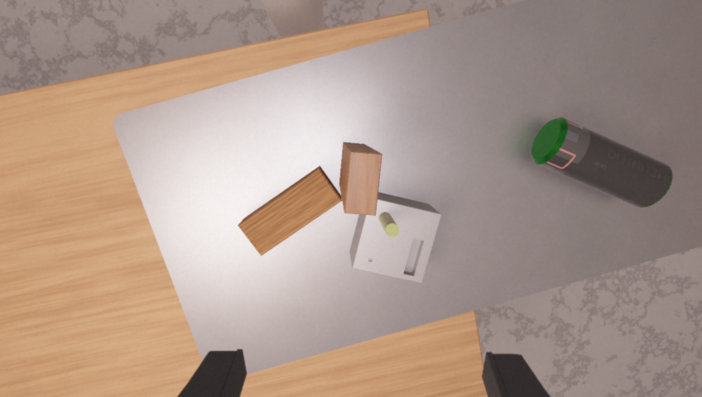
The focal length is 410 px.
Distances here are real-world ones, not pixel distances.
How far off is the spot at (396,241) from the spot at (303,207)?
10.1 cm
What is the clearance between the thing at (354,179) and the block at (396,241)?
0.7 cm
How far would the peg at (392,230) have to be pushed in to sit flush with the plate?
4.8 cm
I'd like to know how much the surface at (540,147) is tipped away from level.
90°
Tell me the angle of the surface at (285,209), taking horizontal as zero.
0°
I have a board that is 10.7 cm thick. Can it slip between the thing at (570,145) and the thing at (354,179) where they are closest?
Yes
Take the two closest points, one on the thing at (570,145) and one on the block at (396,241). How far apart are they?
11.9 cm
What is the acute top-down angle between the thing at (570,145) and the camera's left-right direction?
22°
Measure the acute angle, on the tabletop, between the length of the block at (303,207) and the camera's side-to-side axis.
34°
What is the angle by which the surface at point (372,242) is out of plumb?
90°
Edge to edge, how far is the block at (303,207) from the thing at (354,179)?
0.6 cm
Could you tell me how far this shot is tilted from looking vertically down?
11°
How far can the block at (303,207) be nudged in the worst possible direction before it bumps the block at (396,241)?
2.5 cm
